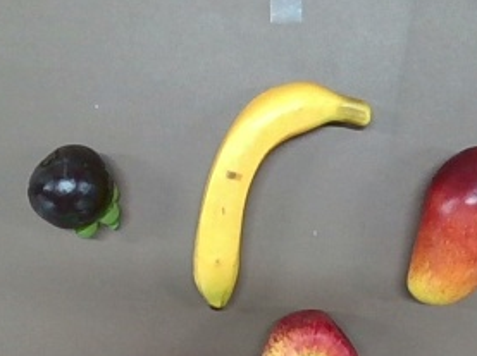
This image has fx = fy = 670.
Would the red-yellow mango sit on the right once the photo is rotated through 180 degrees?
Options: no | yes
no
To pass between the dark purple fruit at pixel [73, 188] and the red-yellow mango without going around either, which side of the red-yellow mango should the fingers skim past, left or right?
Options: left | right
left
To get the dark purple fruit at pixel [73, 188] out of the picture by the shortest sideways route, do I slide it left or right?
Options: left | right
left
